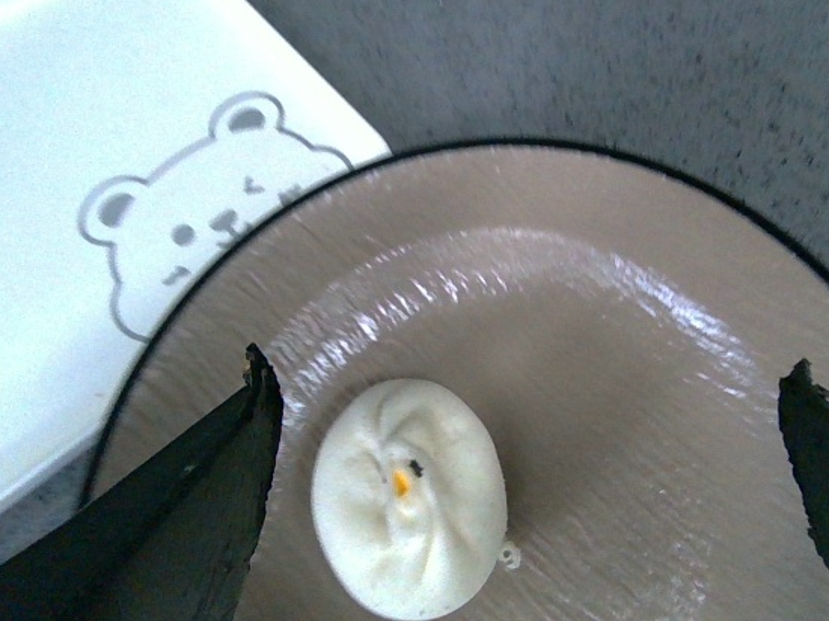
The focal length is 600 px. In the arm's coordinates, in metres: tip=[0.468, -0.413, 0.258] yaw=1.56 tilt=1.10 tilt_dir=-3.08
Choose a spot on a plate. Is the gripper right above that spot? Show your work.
Plate: pixel (615, 317)
Going straight down, the gripper lands at: (533, 499)
Gap right in the picture ≈ 0.027 m
Gap up in the picture ≈ 0.050 m
Picture right, in the arm's axes = (cos(yaw), sin(yaw)) = (cos(1.56), sin(1.56)) = (0.011, 1.000)
Picture up, in the arm's axes = (-sin(yaw), cos(yaw)) = (-1.000, 0.011)
Move = gap right * picture right + gap up * picture up = 0.027 * (0.011, 1.000) + 0.050 * (-1.000, 0.011) = (-0.050, 0.028) m
Goal = tip + move = (0.468, -0.413) + (-0.050, 0.028) = (0.418, -0.385) m
Distance to move = sqrt((-0.050)^2 + 0.028^2) = 0.057 m
Lined up (within 0.02 m)? 0.057 >= 0.02, so no
